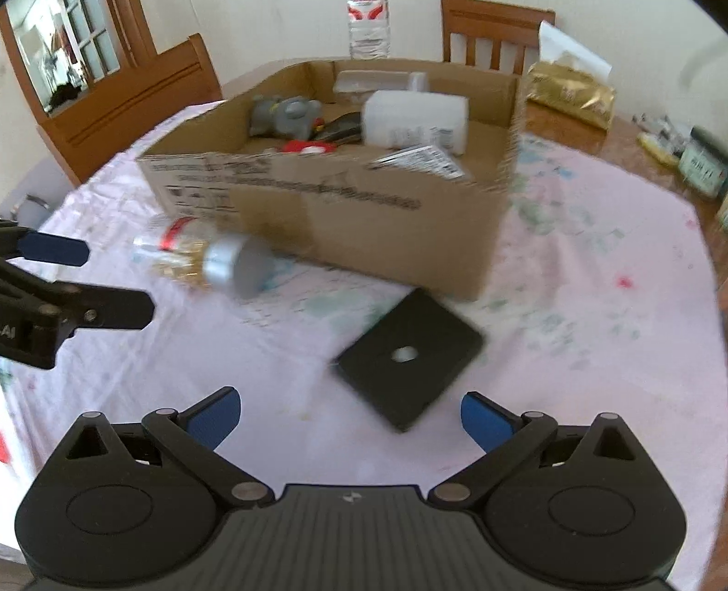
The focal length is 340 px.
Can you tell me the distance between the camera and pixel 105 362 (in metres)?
0.184

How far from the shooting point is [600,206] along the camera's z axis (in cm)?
24.1

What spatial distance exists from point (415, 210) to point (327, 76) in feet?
0.984

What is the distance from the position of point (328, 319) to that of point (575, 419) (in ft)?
0.476

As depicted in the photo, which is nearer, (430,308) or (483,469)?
(483,469)

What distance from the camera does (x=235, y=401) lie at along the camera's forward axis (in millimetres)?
120

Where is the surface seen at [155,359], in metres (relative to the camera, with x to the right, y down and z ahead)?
(-0.130, 0.039, 0.183)

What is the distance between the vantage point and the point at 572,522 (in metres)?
0.040

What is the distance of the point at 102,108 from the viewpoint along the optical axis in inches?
16.93

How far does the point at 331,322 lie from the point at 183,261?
97 mm

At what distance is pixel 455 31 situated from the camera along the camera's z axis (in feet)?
2.900

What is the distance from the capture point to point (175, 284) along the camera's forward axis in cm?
22.2

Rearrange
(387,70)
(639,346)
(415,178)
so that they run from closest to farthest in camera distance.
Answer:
(415,178), (639,346), (387,70)

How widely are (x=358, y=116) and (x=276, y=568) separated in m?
0.332

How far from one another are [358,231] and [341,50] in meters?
1.406

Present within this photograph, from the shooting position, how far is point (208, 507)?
0.152 feet

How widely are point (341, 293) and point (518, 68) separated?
117.9 cm

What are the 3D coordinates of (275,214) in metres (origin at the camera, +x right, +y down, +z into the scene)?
(-0.051, -0.047, 0.191)

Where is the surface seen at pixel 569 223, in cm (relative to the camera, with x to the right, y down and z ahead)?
(15.9, -5.8, 22.8)

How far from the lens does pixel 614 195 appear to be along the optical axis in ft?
0.823

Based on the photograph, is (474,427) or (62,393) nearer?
(474,427)

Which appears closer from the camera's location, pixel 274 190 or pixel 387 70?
pixel 274 190

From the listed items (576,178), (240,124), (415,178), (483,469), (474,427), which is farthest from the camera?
(240,124)
